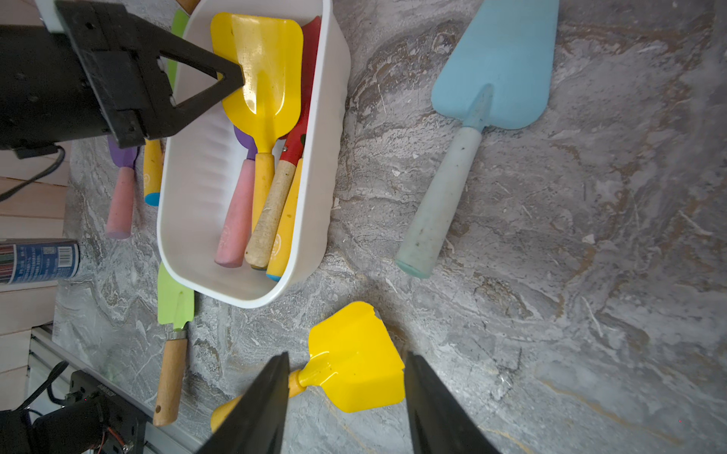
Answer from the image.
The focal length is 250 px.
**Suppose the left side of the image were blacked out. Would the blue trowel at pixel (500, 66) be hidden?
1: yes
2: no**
2

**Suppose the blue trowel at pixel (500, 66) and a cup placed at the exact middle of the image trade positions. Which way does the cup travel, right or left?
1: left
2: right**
2

